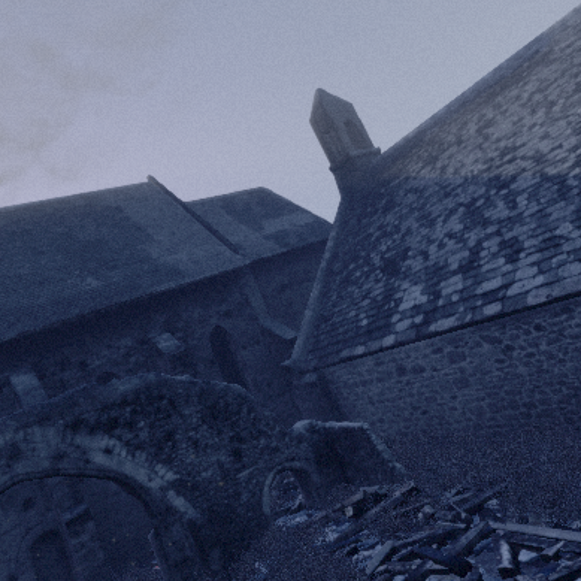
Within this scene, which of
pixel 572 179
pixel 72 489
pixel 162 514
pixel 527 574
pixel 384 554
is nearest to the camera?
pixel 527 574

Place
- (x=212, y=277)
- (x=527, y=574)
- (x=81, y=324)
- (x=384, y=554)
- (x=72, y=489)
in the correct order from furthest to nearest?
(x=212, y=277), (x=81, y=324), (x=72, y=489), (x=384, y=554), (x=527, y=574)

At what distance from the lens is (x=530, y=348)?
10745 mm

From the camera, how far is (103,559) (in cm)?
1173

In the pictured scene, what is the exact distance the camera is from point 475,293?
11608 millimetres

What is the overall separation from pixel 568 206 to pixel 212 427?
8.96 meters

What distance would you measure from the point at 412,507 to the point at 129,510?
329 inches

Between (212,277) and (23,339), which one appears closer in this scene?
(23,339)

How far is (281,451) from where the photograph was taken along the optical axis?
1176 centimetres

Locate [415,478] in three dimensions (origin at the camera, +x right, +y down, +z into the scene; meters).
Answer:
(2.63, 4.05, 11.16)

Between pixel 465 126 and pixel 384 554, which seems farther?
pixel 465 126

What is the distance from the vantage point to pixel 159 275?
16.7 m

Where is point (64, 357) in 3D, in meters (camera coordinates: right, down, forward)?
(-6.88, 2.04, 13.89)

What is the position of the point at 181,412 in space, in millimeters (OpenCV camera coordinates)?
(-2513, 2751, 10777)

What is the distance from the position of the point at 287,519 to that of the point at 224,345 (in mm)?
6779

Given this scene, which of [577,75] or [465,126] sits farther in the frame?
[465,126]

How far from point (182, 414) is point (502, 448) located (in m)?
6.60

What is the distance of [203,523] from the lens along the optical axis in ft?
33.0

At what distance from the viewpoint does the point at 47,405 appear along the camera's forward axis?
9474 mm

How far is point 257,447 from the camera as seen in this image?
1149 cm

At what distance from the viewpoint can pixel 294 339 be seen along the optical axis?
17.4 m

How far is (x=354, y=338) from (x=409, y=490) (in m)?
5.22

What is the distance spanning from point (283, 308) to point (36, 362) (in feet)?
31.2
